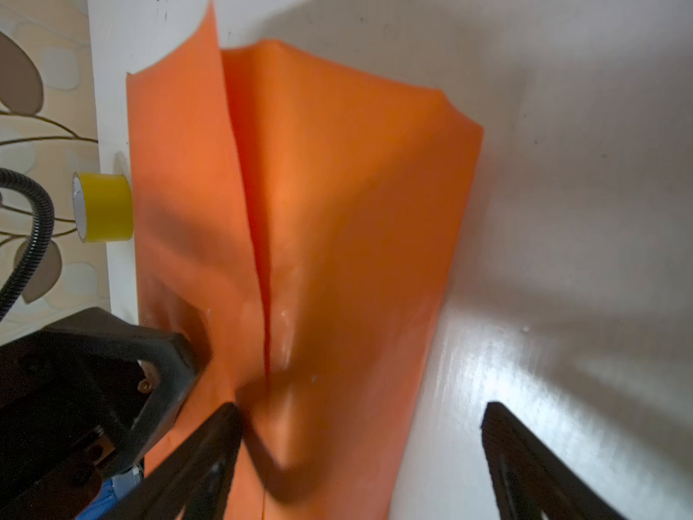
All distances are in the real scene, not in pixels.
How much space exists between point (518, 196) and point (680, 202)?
4.1 centimetres

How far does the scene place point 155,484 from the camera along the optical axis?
66 mm

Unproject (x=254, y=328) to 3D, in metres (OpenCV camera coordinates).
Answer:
(-0.025, 0.017, 0.081)

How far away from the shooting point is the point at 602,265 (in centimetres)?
8.8

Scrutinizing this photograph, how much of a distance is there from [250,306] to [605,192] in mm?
111

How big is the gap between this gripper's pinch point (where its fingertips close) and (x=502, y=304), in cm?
6.6

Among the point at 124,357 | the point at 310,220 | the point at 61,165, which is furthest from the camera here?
the point at 61,165

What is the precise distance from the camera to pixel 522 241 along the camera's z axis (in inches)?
4.03

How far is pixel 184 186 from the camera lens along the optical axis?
3.74 inches

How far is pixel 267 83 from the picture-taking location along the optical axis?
6.3 cm

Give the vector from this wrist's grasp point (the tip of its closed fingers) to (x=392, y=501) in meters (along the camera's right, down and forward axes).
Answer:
(0.020, 0.072, 0.061)

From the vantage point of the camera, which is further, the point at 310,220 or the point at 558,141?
the point at 558,141

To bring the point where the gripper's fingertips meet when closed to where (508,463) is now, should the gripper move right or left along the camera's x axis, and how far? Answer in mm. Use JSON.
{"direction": "right", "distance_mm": 39}

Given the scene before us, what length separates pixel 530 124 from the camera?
3.78 inches

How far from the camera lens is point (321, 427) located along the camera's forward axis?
0.09 m

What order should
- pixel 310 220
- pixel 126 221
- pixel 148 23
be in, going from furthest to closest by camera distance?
pixel 126 221 > pixel 148 23 > pixel 310 220

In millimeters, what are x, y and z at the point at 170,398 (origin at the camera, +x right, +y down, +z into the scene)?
(-63, 47, 110)

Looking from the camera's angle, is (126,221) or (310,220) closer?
(310,220)

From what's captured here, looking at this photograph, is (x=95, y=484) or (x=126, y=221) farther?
(x=126, y=221)

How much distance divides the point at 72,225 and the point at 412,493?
0.71 metres

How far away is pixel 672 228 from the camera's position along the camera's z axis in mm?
77

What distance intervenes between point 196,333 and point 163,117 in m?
0.07

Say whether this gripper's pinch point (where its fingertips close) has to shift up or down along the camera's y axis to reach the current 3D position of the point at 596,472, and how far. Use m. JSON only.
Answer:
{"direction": "down", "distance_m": 0.019}

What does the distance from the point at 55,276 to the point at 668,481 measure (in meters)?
0.80

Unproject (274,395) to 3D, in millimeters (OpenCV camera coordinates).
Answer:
(-20, 35, 82)

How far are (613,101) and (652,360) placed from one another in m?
0.07

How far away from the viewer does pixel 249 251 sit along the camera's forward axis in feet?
0.25
